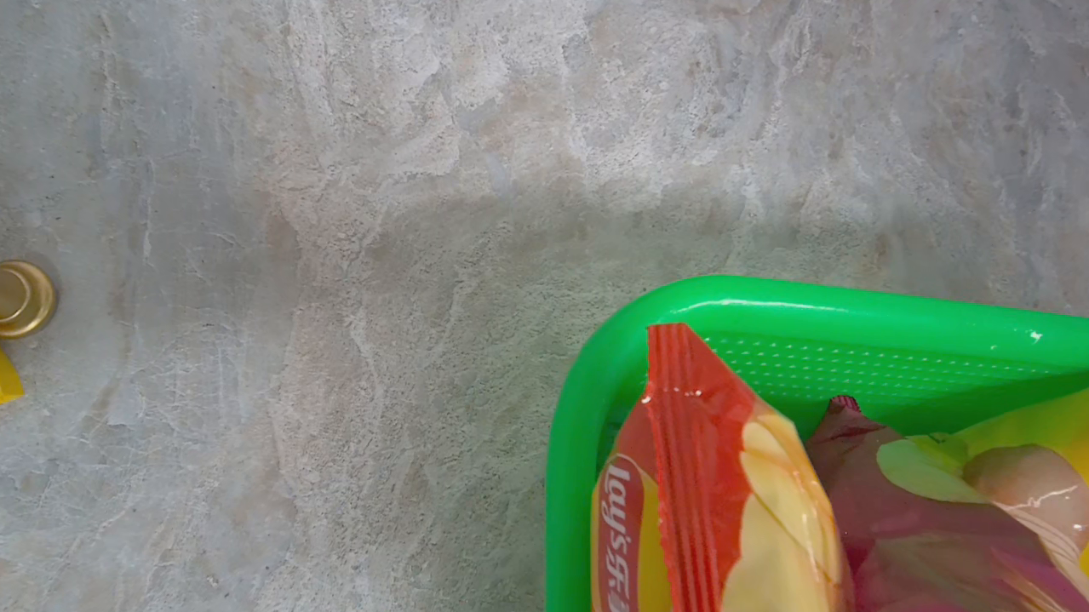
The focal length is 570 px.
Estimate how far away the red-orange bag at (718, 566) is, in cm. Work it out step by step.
Real size ≈ 5.3 cm
Endpoints: (593, 564), (846, 570)
Size in the image = √((846 - 593)² + (570 - 564)²) = 253 px
Depth = focal length · real size / size in the image = 570 · 5.3 / 253 = 11.9 cm
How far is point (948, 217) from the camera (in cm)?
35.1
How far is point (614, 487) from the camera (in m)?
0.132
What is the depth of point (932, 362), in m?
0.230
